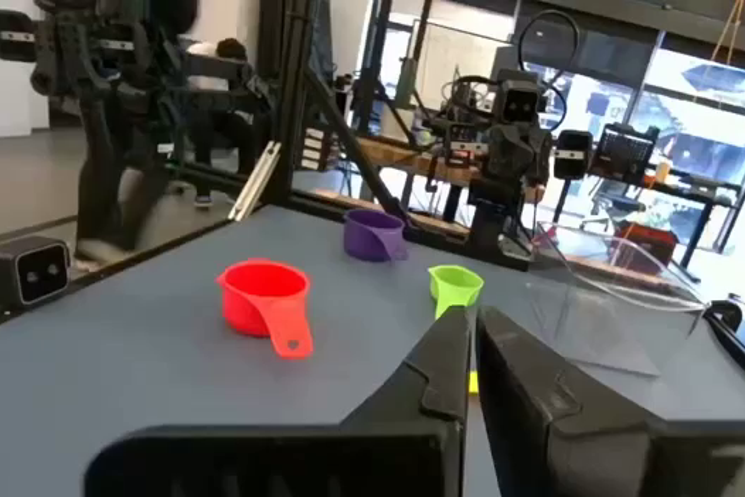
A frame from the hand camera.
In terms of distance to the camera, between the red cup at (265, 285) and the green cup at (458, 283) the larger belongs to the green cup.
From the look of it, the purple cup at (373, 231) is 0.65 m from the camera.
The purple cup at (373, 231) has a width of 0.08 m.
